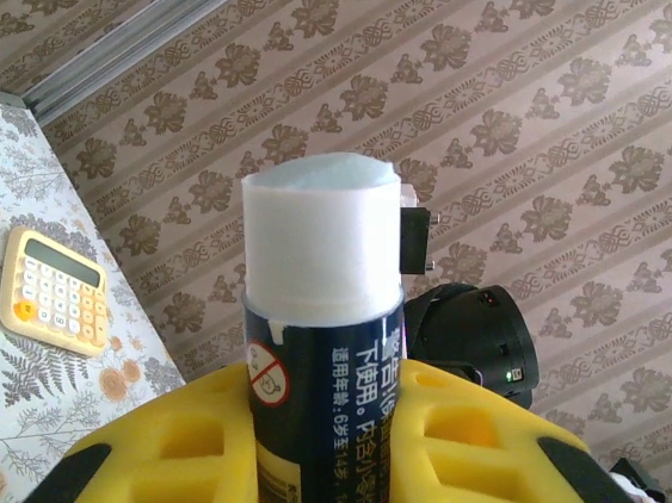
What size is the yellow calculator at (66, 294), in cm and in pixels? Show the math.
Actual size ≈ 12.2 cm
Edges: (2, 274), (106, 308)
Apparent size = √((106 − 2)² + (308 − 274)²) = 109 px
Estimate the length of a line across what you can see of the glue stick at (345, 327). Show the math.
Actual size ≈ 2.4 cm
Edges: (245, 329), (401, 327)
Apparent size = √((401 − 245)² + (329 − 327)²) = 156 px
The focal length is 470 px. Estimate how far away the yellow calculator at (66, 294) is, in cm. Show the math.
Depth = focal length × actual size / apparent size = 470 × 12.2 / 109 = 52.6 cm
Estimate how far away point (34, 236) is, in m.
0.51
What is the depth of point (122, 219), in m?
0.74
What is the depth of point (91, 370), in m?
0.52
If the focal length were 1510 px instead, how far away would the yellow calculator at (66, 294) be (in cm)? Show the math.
Depth = focal length × actual size / apparent size = 1510 × 12.2 / 109 = 169.0 cm
